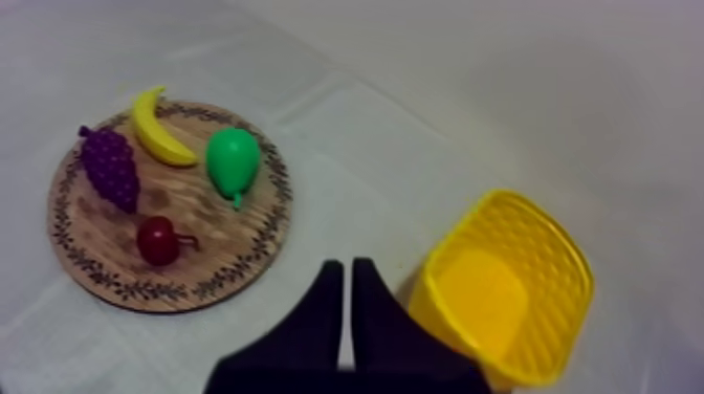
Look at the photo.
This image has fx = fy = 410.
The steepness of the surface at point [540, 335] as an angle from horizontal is 74°.
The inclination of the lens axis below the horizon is 50°.
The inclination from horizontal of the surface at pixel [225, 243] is 10°.
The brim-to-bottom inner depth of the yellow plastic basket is 0.105 meters.
